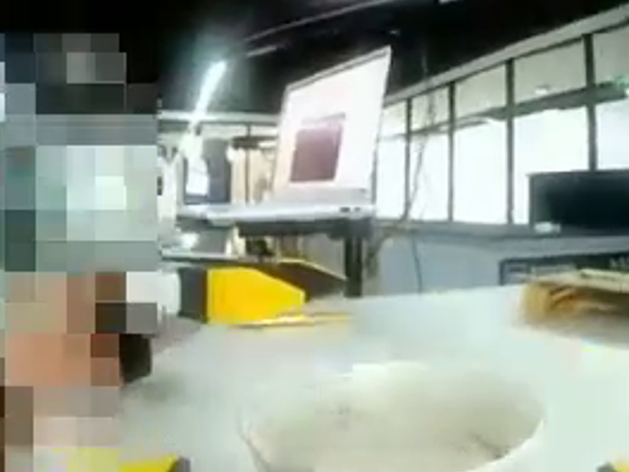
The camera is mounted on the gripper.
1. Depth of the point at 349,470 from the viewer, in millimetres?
The point at 349,470 sits about 122 millimetres away.
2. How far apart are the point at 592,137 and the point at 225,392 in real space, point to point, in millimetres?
~4038 millimetres
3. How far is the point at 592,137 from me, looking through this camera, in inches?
139.9 inches, roughly.
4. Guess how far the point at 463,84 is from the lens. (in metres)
5.144 metres.
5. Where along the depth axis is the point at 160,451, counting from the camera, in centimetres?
24.8 centimetres.
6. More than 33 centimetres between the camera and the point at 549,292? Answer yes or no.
yes
